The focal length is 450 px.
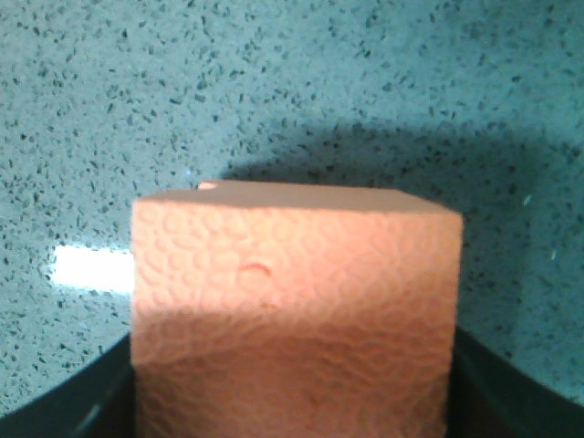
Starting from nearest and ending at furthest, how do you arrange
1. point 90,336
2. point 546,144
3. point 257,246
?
point 257,246
point 546,144
point 90,336

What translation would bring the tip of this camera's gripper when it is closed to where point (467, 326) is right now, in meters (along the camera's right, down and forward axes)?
(0.054, 0.005, 0.027)

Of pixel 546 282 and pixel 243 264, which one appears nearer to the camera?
pixel 243 264

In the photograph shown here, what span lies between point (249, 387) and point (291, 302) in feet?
0.056

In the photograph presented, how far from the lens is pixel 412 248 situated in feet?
0.255

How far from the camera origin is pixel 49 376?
0.161 metres

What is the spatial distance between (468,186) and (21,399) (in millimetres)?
171

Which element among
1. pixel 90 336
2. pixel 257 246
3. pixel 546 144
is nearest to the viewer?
pixel 257 246

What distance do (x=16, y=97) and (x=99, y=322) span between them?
0.267 ft

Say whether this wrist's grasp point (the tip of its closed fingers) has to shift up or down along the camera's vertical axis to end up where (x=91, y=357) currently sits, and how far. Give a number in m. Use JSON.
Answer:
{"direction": "down", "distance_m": 0.020}

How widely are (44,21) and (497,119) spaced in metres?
0.149

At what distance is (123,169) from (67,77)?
0.035 m

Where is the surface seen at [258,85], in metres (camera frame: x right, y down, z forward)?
(-0.010, -0.039, 0.144)

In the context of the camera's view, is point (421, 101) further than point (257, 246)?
Yes

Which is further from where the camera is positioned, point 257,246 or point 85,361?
point 85,361

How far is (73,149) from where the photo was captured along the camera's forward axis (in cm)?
15.2

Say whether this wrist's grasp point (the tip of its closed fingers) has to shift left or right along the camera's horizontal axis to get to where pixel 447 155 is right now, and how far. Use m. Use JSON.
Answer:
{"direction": "right", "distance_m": 0.046}

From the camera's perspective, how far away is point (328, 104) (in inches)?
5.60

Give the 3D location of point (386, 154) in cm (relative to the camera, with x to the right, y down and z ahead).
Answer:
(3.1, -1.7, 14.2)

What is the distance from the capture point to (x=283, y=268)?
0.256 ft

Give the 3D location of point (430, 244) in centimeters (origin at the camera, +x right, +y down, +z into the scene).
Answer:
(2.4, 0.6, 7.8)

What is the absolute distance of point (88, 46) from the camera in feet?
0.488

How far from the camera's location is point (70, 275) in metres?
0.157

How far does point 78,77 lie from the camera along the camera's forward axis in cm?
15.0

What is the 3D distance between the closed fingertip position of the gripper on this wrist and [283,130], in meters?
0.064

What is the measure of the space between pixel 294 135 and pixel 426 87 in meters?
0.043

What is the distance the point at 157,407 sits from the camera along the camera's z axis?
0.225 ft
